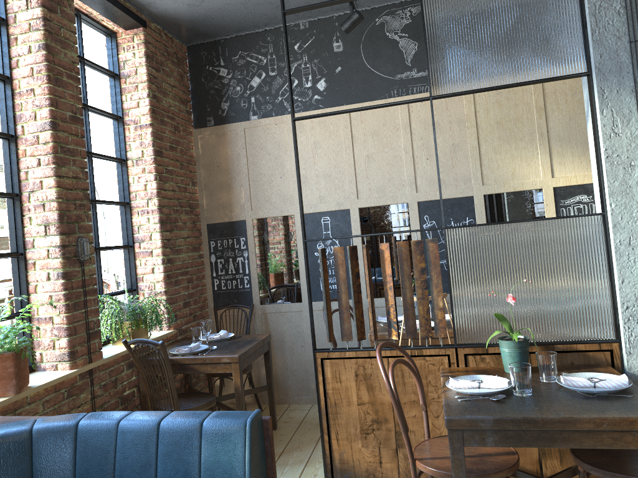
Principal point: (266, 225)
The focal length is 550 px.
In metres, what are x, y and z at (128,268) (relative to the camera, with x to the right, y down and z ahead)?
(-1.09, 0.34, 4.30)

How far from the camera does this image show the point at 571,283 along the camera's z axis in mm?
2621

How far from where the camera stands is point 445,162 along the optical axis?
4.43 m

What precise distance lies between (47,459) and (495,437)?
1656 mm

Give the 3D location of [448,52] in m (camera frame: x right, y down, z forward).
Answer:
(0.92, -0.87, 2.78)

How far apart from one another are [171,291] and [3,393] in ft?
6.00

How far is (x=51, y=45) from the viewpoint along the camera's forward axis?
3.18 metres

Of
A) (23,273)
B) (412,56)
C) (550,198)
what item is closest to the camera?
(23,273)

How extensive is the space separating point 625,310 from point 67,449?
96.8 inches

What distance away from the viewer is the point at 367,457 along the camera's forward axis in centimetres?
286

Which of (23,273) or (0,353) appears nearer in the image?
(0,353)

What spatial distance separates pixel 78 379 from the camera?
3.13m

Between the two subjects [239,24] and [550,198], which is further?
[239,24]

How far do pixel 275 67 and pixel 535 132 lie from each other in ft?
7.22

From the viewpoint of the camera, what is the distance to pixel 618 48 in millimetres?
2509

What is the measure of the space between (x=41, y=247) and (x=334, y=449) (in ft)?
6.48

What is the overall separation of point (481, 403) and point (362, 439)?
0.89 m

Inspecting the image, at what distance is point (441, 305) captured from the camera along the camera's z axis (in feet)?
9.09

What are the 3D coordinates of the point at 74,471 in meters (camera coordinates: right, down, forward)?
(-0.71, 0.92, 2.04)

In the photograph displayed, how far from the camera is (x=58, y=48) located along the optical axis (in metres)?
3.24

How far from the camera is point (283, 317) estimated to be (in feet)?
15.8

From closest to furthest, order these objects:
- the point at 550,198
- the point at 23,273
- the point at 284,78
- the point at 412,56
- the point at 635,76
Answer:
the point at 635,76
the point at 23,273
the point at 550,198
the point at 412,56
the point at 284,78

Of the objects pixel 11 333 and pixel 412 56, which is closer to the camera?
pixel 11 333
